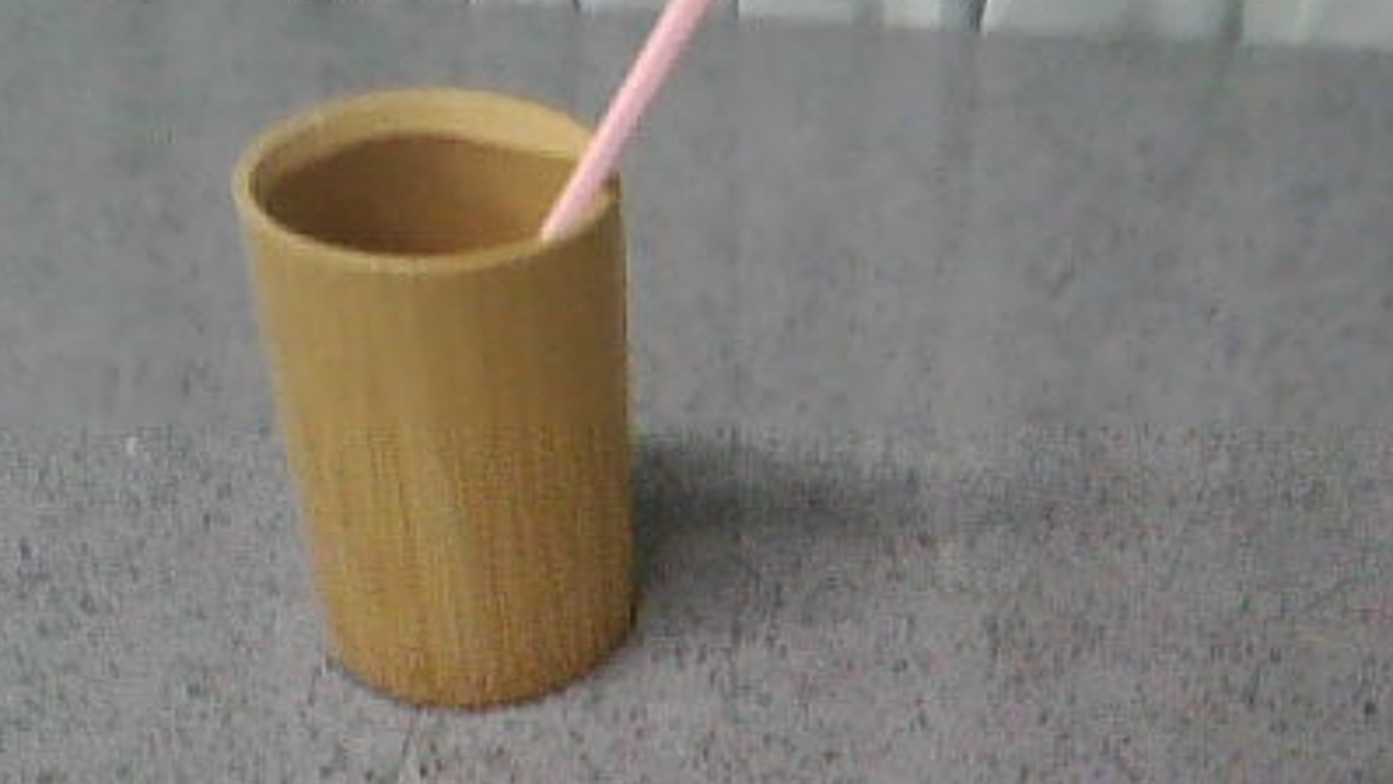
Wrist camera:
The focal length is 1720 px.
Operator: Not the length, the width: how wide is the tan bamboo holder in cm? Number only.
Robot: 7.8
Operator: What is the distance between the pale pink chopstick seen at [677, 19] and the tan bamboo holder seen at [446, 397], measured point to point in cm? Number only.
Robot: 9.2
Operator: What's the overall length of the tan bamboo holder in cm? Number only.
Robot: 14.5
Operator: I want to know how far the pale pink chopstick is from the camera. Give it in cm. Number only.
Robot: 33.9
